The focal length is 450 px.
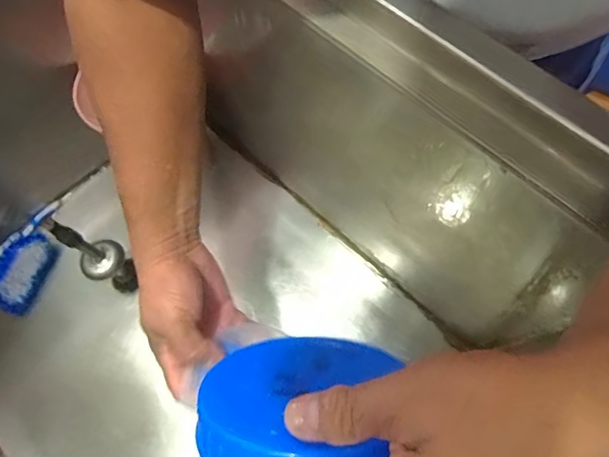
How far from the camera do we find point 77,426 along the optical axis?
611mm

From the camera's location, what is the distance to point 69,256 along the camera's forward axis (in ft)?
2.234

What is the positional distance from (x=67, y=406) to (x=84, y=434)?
0.142 ft

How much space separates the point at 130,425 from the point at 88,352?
11.5 cm

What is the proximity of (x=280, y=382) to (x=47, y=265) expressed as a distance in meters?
0.541

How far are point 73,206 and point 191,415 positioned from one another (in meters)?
0.362

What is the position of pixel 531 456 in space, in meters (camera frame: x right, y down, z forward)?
(0.082, 0.081, 0.162)

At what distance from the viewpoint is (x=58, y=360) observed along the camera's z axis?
0.643 meters

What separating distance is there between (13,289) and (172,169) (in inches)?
16.34

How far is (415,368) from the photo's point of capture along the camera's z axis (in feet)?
0.633

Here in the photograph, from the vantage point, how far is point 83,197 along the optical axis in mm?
721

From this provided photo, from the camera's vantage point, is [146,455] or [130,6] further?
[146,455]

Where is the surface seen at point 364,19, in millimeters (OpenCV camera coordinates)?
(47, -162, 336)

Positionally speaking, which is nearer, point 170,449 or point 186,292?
point 186,292

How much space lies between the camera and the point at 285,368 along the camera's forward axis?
269mm

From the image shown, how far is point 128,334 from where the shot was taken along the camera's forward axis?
0.640 meters

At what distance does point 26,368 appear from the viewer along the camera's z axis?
0.634 m

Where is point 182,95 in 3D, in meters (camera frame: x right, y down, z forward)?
(-0.095, -0.105, 0.349)

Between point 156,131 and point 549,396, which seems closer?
point 549,396

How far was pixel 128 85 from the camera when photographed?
0.329m

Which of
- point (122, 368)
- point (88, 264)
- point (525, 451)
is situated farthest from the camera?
point (122, 368)

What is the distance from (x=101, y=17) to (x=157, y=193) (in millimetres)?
131

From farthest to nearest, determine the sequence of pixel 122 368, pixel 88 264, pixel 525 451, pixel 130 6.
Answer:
pixel 122 368, pixel 88 264, pixel 130 6, pixel 525 451
